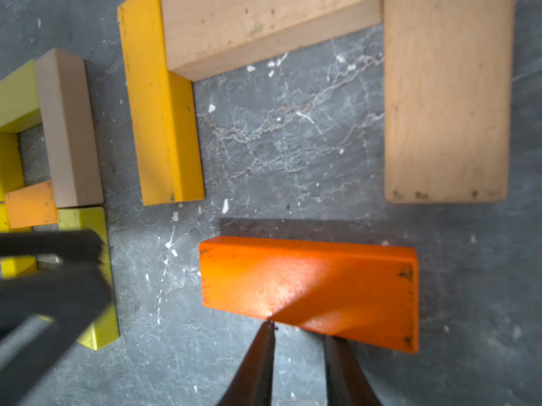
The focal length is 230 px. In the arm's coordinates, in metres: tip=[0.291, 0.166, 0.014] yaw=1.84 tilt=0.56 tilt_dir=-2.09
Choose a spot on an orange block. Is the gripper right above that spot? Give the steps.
Orange block: pixel (309, 292)
Where the gripper would land: (309, 323)
Gap right in the image ~ 0.006 m
Gap up in the image ~ 0.022 m
Image right, in the arm's axes = (cos(yaw), sin(yaw)) = (cos(1.84), sin(1.84)) = (-0.266, 0.964)
Image up, in the arm's axes = (-sin(yaw), cos(yaw)) = (-0.964, -0.266)
Move = gap right * image right + gap up * image up = 0.006 * (-0.266, 0.964) + 0.022 * (-0.964, -0.266) = (-0.023, 0.000) m
Target = tip + move = (0.291, 0.166) + (-0.023, 0.000) = (0.268, 0.166) m
Length of the move = sqrt((-0.023)**2 + 0.000**2) = 0.023 m
Lined up (within 0.02 m)? 0.023 >= 0.02, so no
